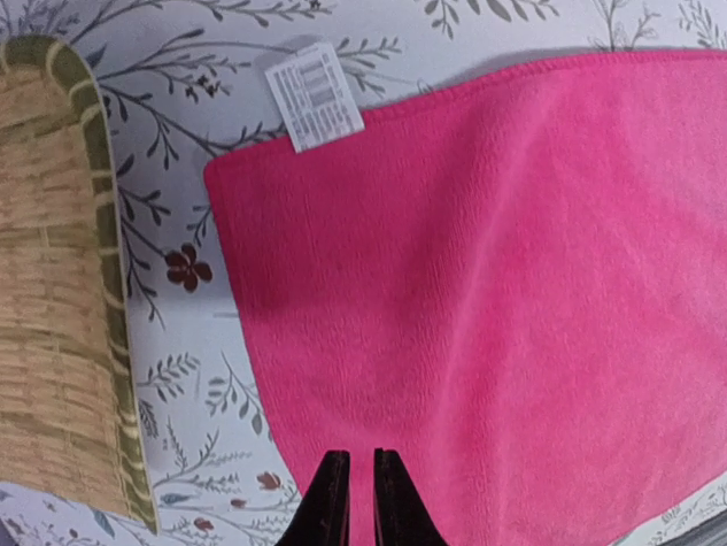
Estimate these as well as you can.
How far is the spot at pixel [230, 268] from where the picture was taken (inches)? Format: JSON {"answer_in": 5.5}
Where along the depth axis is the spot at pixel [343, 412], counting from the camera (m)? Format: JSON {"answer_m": 0.153}
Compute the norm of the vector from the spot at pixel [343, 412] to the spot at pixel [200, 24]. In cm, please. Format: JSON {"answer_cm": 16.3}
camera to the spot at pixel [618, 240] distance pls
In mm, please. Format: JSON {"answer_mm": 143}
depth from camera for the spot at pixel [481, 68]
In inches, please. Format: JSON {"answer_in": 5.0}
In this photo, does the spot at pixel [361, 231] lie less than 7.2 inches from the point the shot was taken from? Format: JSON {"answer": true}
